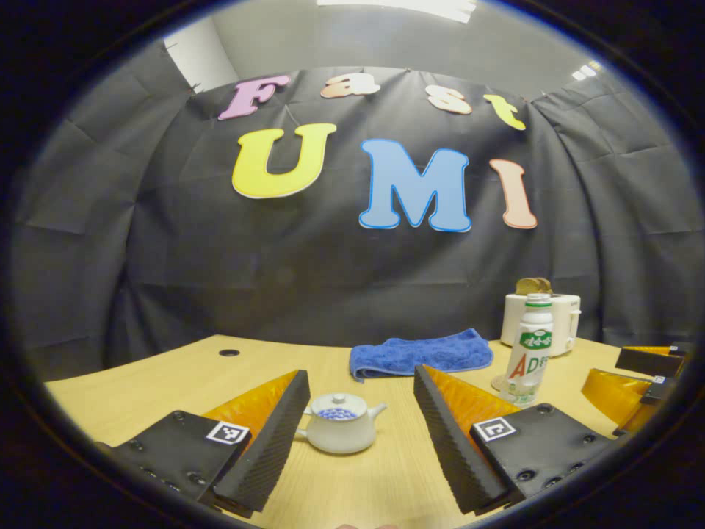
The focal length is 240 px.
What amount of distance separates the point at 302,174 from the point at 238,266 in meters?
0.36

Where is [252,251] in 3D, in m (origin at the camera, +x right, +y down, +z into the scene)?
(-0.293, -0.043, 0.652)

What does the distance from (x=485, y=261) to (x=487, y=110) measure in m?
0.73

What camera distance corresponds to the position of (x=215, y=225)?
65.1 cm

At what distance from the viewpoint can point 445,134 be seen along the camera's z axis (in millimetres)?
654

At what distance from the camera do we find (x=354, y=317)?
65.4 cm

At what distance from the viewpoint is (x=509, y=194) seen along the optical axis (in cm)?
65.7

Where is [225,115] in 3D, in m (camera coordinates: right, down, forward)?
(-0.512, -0.672, 0.656)

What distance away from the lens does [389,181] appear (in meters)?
0.65

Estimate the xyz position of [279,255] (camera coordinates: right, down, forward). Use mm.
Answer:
(-207, -30, 652)

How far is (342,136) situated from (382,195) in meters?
0.27

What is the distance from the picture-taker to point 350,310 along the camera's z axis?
0.65 metres

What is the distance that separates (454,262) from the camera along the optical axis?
0.66 metres

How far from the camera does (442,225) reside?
65.2cm

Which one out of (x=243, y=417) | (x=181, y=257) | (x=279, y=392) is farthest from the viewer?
(x=181, y=257)

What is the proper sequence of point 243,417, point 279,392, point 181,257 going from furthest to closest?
point 181,257 → point 279,392 → point 243,417

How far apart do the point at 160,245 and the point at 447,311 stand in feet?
3.28

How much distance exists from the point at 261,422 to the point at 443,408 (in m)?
0.08

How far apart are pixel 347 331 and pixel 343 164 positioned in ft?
1.83

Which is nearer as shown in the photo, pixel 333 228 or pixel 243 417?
pixel 243 417

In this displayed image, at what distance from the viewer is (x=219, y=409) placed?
7.9 centimetres

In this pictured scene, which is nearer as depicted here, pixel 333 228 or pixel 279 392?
pixel 279 392
